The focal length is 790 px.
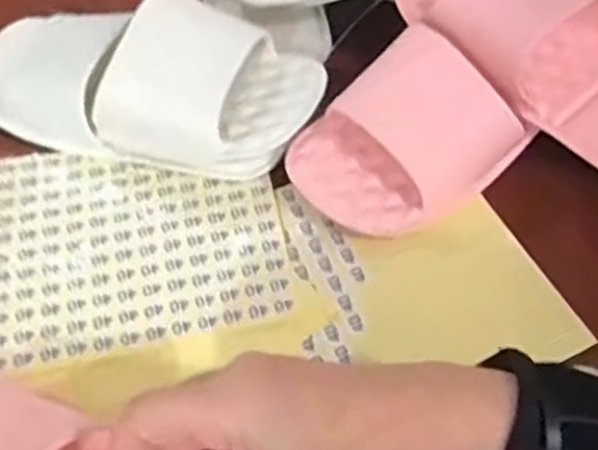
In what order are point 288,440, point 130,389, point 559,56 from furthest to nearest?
point 559,56 > point 130,389 > point 288,440

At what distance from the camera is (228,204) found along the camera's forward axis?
0.474 meters

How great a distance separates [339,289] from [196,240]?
8.9cm

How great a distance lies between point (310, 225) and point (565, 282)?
0.486ft

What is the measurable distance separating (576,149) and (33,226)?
12.95 inches

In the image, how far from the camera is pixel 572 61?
50.5 cm

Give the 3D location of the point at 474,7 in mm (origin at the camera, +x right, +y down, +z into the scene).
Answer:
(110, -136, 490)

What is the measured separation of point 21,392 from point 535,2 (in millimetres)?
373

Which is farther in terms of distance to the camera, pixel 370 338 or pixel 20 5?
pixel 20 5

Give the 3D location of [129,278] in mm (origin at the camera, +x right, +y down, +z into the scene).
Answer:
(-95, 30, 446)

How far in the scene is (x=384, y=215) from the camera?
0.452 m

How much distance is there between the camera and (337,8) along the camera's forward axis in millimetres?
563

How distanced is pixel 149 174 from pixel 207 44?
3.48 inches

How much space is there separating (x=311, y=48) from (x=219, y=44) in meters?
0.087

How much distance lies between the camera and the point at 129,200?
1.582 feet

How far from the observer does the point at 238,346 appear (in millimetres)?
416

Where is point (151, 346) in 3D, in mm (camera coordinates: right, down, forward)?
(-78, 64, 418)

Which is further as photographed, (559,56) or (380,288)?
(559,56)

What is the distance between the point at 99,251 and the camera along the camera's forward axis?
46.1 cm

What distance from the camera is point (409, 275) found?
17.13 inches

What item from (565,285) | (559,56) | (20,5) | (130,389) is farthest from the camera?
(20,5)

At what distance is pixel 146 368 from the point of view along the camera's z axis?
408mm

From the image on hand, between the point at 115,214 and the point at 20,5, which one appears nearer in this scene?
the point at 115,214
